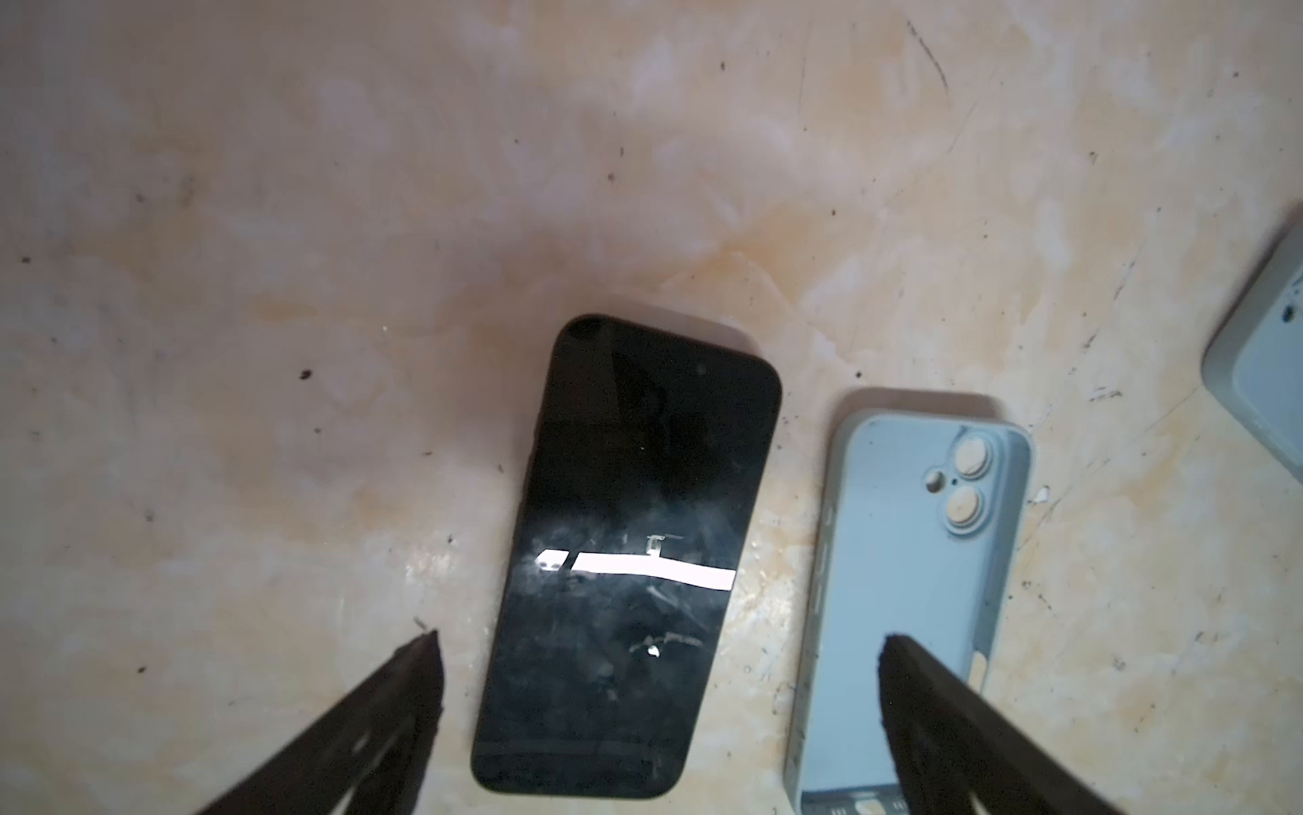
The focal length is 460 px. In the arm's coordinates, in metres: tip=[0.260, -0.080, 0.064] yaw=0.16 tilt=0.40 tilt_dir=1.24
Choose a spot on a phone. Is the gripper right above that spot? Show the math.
Phone: pixel (634, 550)
Spot straight below the gripper: (624, 555)
Offset right in the picture: about 0.003 m
Offset up in the picture: about 0.001 m
Picture right, in the arm's axes = (cos(yaw), sin(yaw)) = (cos(0.16), sin(0.16)) = (0.987, 0.159)
Picture up, in the arm's axes = (-sin(yaw), cos(yaw)) = (-0.159, 0.987)
Move = offset right * picture right + offset up * picture up = 0.003 * (0.987, 0.159) + 0.001 * (-0.159, 0.987) = (0.003, 0.001) m
Goal = tip + move = (0.260, -0.080) + (0.003, 0.001) = (0.263, -0.079) m
Length of the move = sqrt(0.003^2 + 0.001^2) = 0.003 m
Lined up (within 0.02 m)? 0.003 < 0.02, so yes
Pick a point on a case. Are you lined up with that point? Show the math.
Case: pixel (909, 599)
Spot straight below the gripper: (624, 555)
Offset right in the picture: about 0.109 m
Offset up in the picture: about -0.029 m
Picture right, in the arm's axes = (cos(yaw), sin(yaw)) = (cos(0.16), sin(0.16)) = (0.987, 0.159)
Picture up, in the arm's axes = (-sin(yaw), cos(yaw)) = (-0.159, 0.987)
Move = offset right * picture right + offset up * picture up = 0.109 * (0.987, 0.159) + (-0.029) * (-0.159, 0.987) = (0.112, -0.011) m
Goal = tip + move = (0.260, -0.080) + (0.112, -0.011) = (0.372, -0.091) m
Length of the move = sqrt(0.112^2 + (-0.011)^2) = 0.113 m
Lined up (within 0.02 m)? 0.113 >= 0.02, so no
